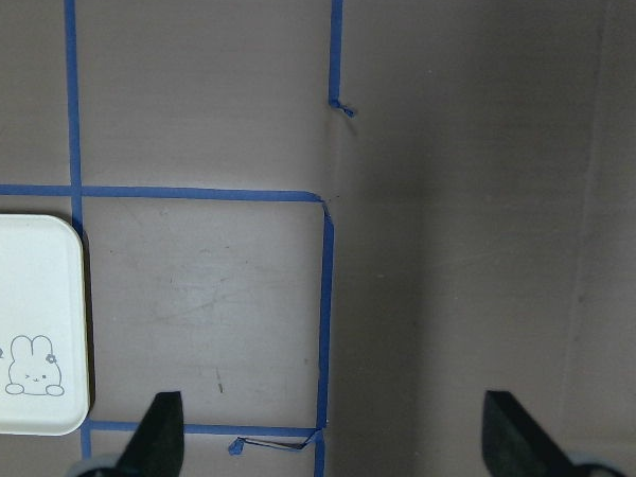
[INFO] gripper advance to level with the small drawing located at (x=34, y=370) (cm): 31.7
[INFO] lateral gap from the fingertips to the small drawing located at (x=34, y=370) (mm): left 280
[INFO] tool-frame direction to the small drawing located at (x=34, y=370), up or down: down
